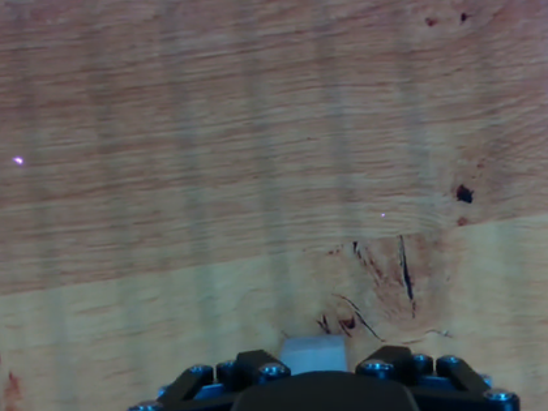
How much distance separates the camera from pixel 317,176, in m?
0.309 meters.
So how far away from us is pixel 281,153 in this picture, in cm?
31.1 centimeters.
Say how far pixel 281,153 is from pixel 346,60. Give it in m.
0.060 meters.
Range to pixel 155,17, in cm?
32.0 centimeters.
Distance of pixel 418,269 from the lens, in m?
0.302 meters.
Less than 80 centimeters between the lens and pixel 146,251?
Yes.
